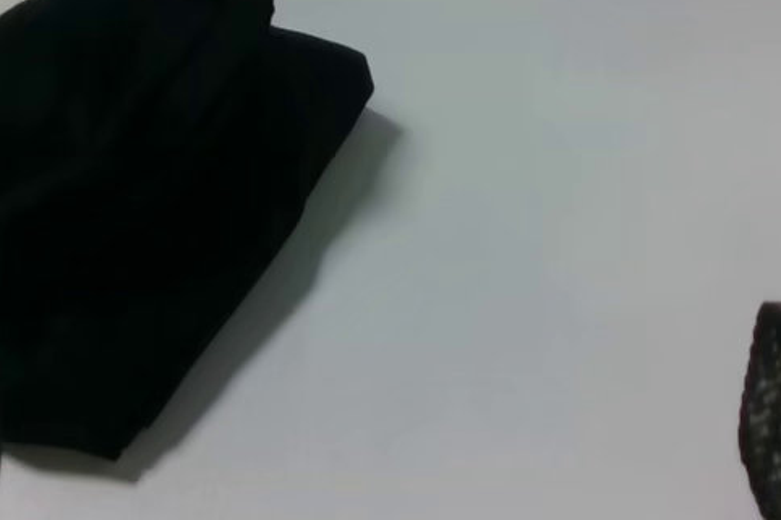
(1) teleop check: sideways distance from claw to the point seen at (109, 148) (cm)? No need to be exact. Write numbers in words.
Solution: eight centimetres left
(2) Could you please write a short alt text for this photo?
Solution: A black item casts a shadow on a pale surface, with part of a dark, speckled object at the right edge.
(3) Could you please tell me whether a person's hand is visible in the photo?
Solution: No, it isn't.
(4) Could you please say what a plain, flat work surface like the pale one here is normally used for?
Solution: Placing things on.
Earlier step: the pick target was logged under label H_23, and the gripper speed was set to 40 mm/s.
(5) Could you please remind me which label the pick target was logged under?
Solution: The pick target was logged under label H_23.
